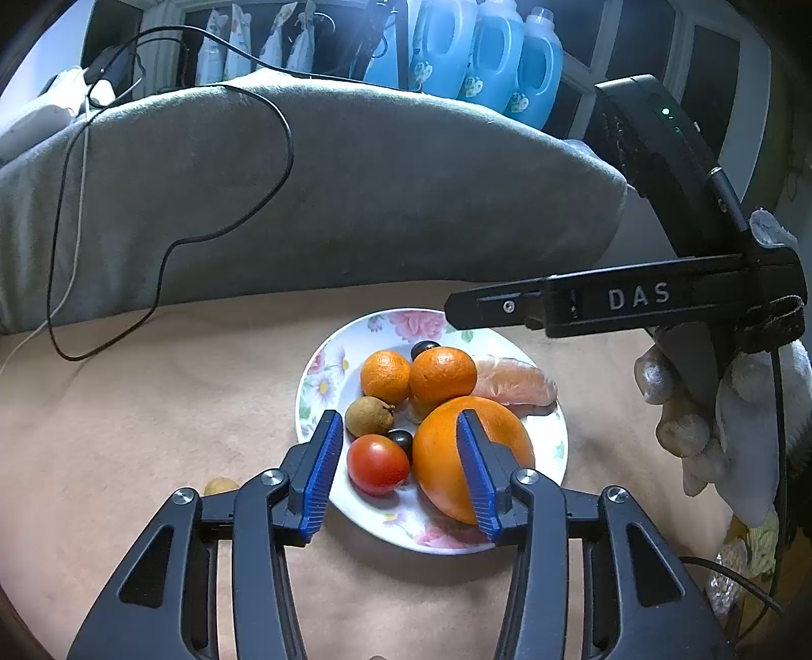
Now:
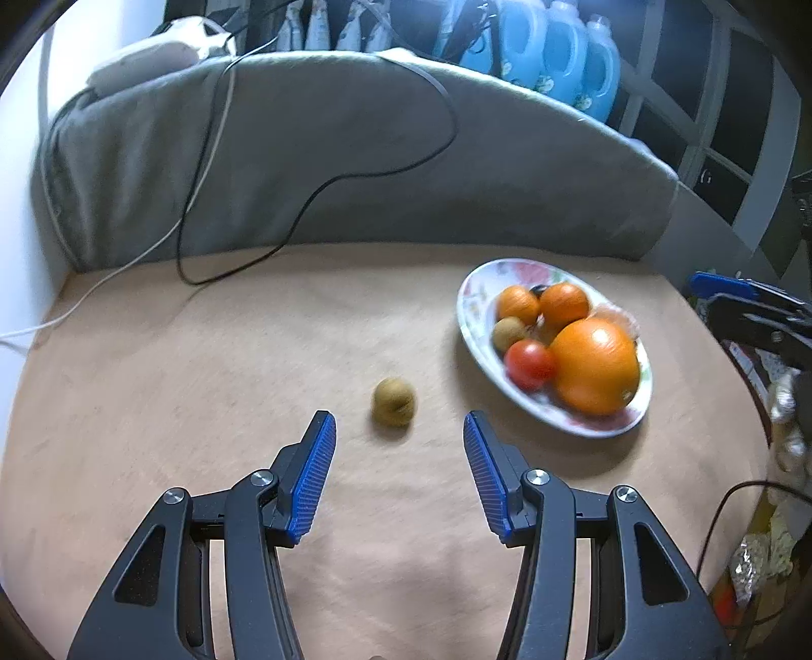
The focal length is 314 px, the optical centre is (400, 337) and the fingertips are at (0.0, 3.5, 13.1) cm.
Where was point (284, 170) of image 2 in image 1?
[144, 230]
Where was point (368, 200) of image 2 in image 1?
[231, 251]
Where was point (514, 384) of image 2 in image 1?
[357, 487]
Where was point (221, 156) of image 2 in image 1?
[87, 221]
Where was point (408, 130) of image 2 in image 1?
[260, 167]
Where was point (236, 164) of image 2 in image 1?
[103, 227]
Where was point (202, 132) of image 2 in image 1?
[71, 199]
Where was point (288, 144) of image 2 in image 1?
[142, 202]
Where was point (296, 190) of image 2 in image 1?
[158, 249]
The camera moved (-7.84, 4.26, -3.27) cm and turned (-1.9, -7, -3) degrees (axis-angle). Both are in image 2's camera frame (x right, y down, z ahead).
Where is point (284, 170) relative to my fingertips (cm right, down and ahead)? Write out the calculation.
Match in image 1: (144, 230)
Lens distortion: too large to triangulate
Estimated depth ≈ 23.2 cm
Right of the camera ≈ -10.1 cm
Down from the camera ≈ -14.5 cm
From the fingertips = (right, down, depth) - fingertips = (-10.1, -14.5, 23.2) - (0.0, 3.5, 13.1) = (-10.1, -18.0, 10.1) cm
Between the fingers? no
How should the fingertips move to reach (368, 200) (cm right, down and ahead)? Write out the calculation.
Match in image 1: (231, 251)
Lens distortion: too large to triangulate
Estimated depth ≈ 27.4 cm
Right of the camera ≈ -3.0 cm
Down from the camera ≈ -12.9 cm
From the fingertips = (right, down, depth) - fingertips = (-3.0, -12.9, 27.4) - (0.0, 3.5, 13.1) = (-3.0, -16.4, 14.3) cm
Between the fingers? no
